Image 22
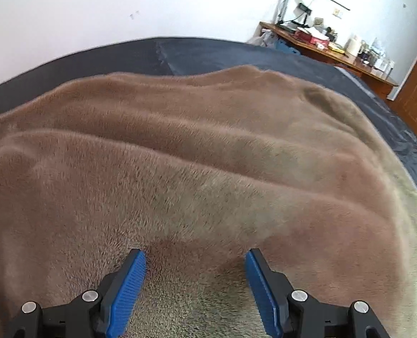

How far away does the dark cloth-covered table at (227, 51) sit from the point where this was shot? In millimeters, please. About 384 millimetres
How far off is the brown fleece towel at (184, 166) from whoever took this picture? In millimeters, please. About 159 millimetres
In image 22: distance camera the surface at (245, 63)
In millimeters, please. About 361 millimetres
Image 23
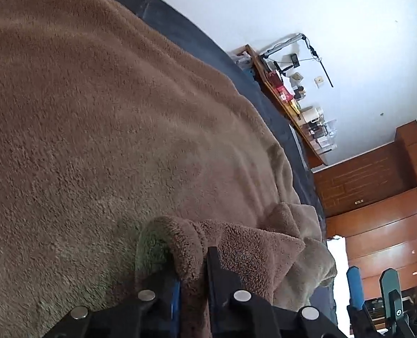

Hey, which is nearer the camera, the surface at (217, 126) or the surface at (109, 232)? The surface at (109, 232)
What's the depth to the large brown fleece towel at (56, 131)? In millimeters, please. About 98 millimetres
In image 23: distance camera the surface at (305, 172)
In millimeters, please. About 585 millimetres
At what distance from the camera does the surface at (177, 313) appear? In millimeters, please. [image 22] About 97 millimetres
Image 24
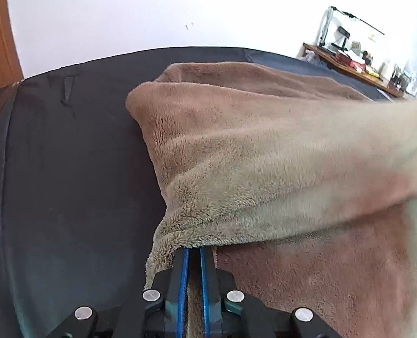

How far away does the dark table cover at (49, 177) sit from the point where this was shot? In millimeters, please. About 181 millimetres
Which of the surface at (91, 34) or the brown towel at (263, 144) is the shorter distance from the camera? The brown towel at (263, 144)
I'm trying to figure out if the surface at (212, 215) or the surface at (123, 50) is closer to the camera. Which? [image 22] The surface at (212, 215)
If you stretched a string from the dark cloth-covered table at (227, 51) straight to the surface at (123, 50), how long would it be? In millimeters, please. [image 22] About 192 millimetres
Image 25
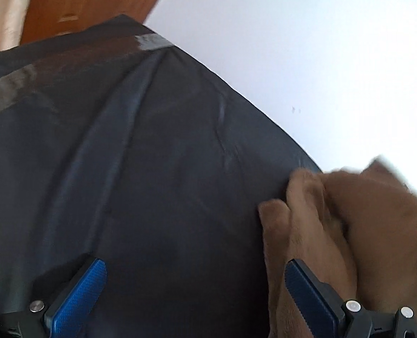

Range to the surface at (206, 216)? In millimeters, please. About 194 millimetres
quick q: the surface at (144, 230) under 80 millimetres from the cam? No
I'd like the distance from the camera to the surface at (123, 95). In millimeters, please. About 241 millimetres
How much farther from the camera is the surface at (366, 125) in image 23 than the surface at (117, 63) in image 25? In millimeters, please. 2311 millimetres
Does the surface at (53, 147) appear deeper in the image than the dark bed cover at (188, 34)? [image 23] No
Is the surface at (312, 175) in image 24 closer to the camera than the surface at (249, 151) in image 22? Yes
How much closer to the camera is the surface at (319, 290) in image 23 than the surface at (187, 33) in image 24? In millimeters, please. 931 millimetres
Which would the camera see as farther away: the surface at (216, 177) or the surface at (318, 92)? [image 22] The surface at (318, 92)
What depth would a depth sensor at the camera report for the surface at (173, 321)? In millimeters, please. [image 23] About 63 millimetres
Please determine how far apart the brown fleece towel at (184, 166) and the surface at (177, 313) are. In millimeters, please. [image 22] About 99 millimetres
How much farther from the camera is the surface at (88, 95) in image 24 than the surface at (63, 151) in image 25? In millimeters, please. 133 millimetres
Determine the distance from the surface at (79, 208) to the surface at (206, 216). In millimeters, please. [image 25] About 109 millimetres
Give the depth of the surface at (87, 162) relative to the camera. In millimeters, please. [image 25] About 157 millimetres
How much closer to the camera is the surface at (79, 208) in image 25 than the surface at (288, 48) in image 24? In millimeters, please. 1389 millimetres
